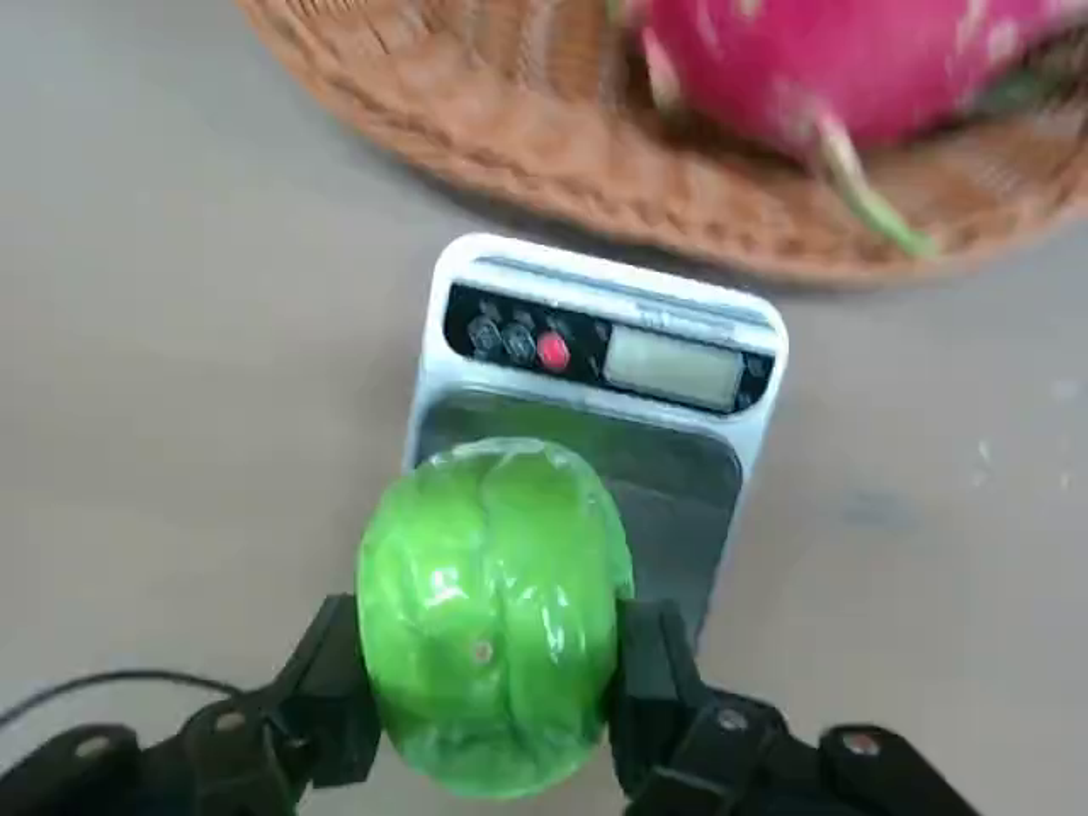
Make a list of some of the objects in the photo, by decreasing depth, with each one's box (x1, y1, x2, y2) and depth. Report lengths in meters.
- digital kitchen scale: [403, 235, 789, 638], 0.275 m
- brown wicker basket: [238, 0, 1088, 286], 0.250 m
- pink dragon fruit: [619, 0, 1088, 253], 0.174 m

